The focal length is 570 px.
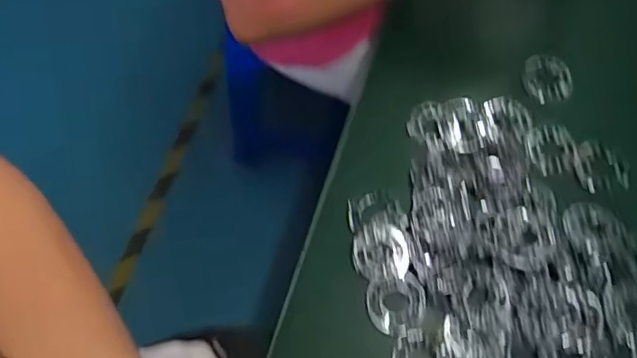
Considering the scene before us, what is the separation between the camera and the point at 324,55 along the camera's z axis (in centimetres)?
92.7

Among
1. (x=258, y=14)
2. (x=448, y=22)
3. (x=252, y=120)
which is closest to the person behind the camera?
(x=258, y=14)

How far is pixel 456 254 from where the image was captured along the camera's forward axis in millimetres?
602

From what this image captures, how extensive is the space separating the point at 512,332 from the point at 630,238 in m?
0.177

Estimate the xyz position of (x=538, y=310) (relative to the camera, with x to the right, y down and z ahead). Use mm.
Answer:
(220, 132, 570)

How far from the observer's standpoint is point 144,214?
1471mm

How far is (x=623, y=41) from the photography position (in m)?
0.718

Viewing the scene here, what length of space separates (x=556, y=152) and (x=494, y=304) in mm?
206

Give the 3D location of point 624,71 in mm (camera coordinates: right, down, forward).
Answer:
(393, -139, 733)

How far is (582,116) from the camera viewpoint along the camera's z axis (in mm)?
773

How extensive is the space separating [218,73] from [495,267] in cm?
121.0

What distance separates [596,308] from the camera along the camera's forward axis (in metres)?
0.554

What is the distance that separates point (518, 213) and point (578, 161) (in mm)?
108

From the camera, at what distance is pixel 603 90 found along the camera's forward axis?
2.466 ft

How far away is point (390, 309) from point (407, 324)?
2.3 centimetres

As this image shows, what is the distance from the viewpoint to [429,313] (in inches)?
23.17

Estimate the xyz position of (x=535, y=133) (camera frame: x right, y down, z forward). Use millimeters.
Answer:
(254, -53, 669)

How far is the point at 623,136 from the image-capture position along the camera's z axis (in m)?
0.765

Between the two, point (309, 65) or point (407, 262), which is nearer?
point (407, 262)

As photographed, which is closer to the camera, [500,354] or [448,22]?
[500,354]

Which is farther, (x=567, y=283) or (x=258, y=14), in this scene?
(x=258, y=14)

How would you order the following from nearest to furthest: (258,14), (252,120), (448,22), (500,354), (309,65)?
1. (500,354)
2. (258,14)
3. (448,22)
4. (309,65)
5. (252,120)

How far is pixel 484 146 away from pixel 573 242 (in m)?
0.145
